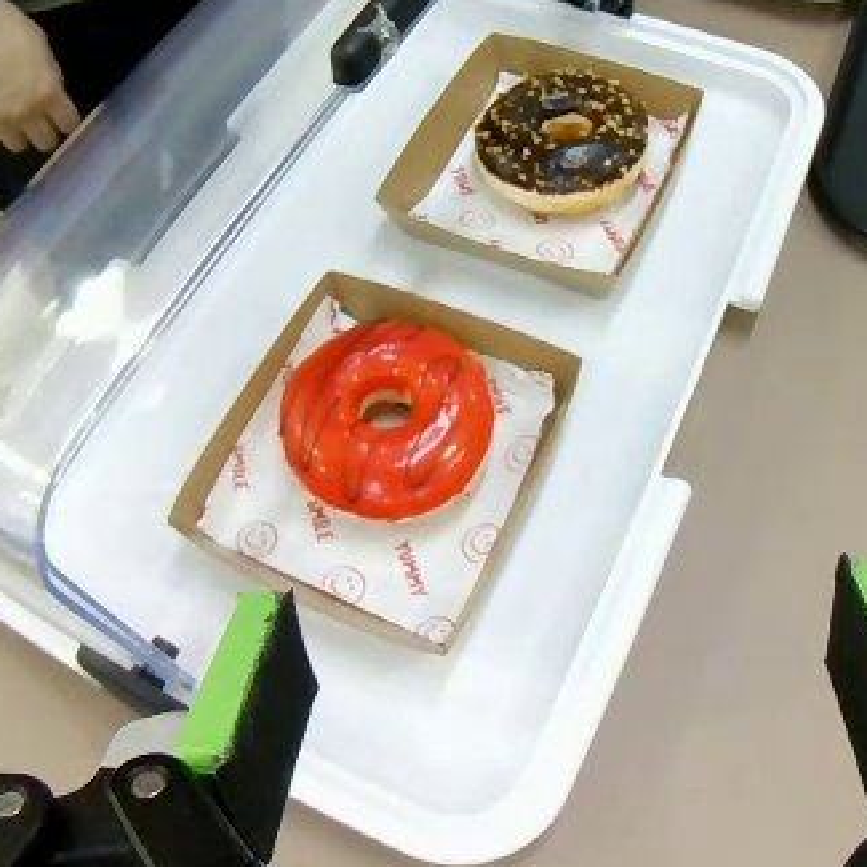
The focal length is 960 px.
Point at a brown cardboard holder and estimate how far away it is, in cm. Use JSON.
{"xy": [372, 300], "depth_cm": 44.9}
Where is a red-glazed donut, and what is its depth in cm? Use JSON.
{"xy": [377, 473], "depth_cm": 39.0}
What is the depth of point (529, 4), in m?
0.57
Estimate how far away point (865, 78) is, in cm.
56.5
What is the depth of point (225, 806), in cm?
9.5
